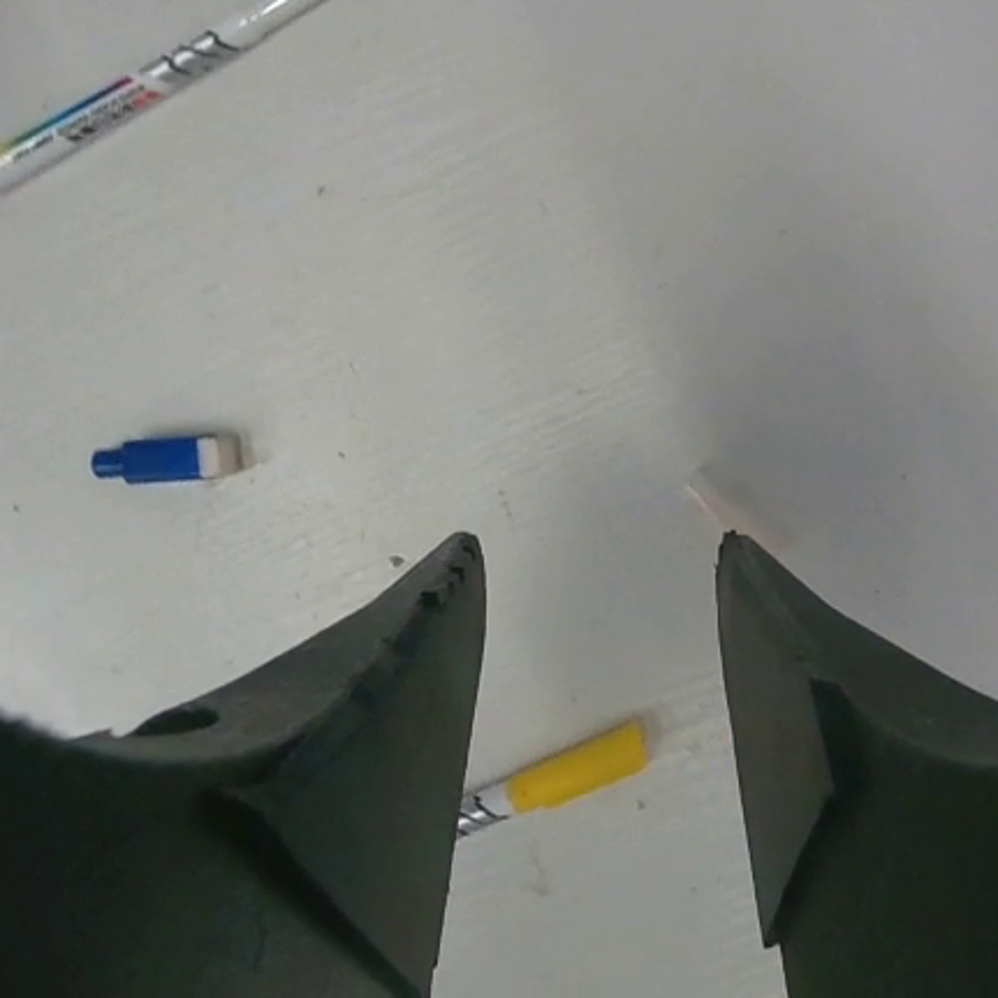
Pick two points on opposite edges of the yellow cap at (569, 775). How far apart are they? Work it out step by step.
Actual span ≈ 4.2 cm
Edges: (510, 802), (645, 741)
Apparent span = √((645 - 510)² + (802 - 741)²) = 148 px
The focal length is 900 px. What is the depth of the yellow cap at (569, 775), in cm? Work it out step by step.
Distance = focal length · actual span / apparent span = 900 · 4.2 / 148 = 25.5 cm
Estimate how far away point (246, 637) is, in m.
0.268
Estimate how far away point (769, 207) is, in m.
0.253
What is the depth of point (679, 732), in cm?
26.1
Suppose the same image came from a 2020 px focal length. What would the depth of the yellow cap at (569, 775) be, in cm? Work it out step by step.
Distance = focal length · actual span / apparent span = 2020 · 4.2 / 148 = 57.3 cm
